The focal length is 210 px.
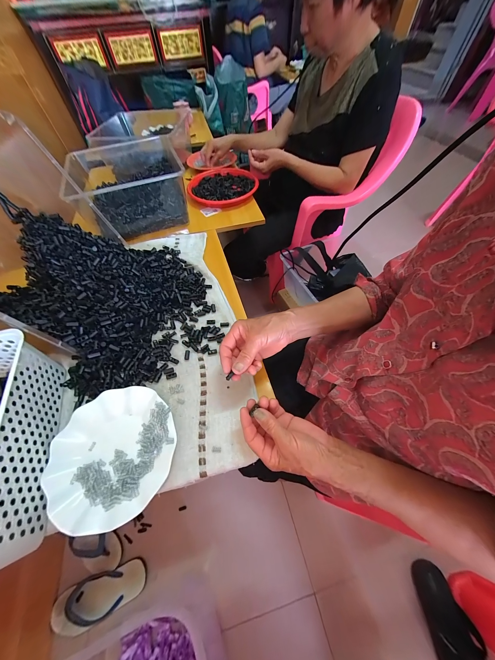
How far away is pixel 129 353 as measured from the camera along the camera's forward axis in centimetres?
40.7

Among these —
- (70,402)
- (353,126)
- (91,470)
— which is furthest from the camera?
(353,126)

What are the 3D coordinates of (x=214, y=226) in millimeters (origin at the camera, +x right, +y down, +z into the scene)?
(-109, -342, 707)

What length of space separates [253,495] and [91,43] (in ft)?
7.801

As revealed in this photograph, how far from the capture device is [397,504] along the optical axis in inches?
10.20

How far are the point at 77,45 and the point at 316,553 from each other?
2.551 metres

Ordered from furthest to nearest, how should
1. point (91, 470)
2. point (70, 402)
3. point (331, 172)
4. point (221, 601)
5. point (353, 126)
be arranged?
1. point (331, 172)
2. point (353, 126)
3. point (221, 601)
4. point (70, 402)
5. point (91, 470)

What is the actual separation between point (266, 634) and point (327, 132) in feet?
4.665

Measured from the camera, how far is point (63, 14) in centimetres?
123.9

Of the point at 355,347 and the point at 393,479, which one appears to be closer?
the point at 393,479

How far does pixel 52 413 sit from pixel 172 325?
24.0cm

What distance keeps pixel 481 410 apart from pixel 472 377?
29mm

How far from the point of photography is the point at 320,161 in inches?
28.17

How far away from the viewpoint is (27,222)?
0.438 m

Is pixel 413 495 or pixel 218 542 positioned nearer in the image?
pixel 413 495

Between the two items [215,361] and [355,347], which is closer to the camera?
[355,347]

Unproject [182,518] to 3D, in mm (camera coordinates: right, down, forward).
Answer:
(-203, 589, 670)

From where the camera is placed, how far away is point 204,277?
20.61 inches

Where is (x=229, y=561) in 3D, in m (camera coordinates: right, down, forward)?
(-0.053, 0.676, 0.627)

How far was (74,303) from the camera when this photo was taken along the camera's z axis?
0.406 m

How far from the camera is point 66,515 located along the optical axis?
284 millimetres

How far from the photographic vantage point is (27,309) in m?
0.380

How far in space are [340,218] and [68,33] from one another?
213.7 centimetres
